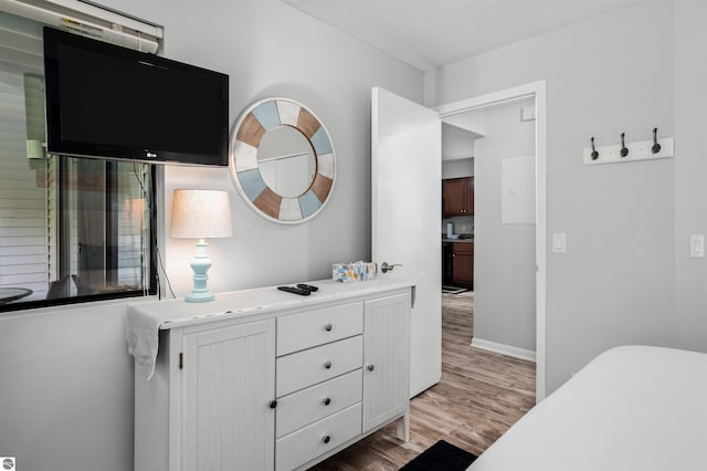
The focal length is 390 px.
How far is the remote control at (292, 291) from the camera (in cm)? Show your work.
Edges: (277, 287), (310, 294)
Actual size parallel to the image plane: about 16.8 cm
Size in pixels = sqrt((310 - 277)^2 + (294 - 287)^2) = 34 px
Distance = focal length * actual size / size in pixels = 390 * 16.8 / 34 = 192.7 cm
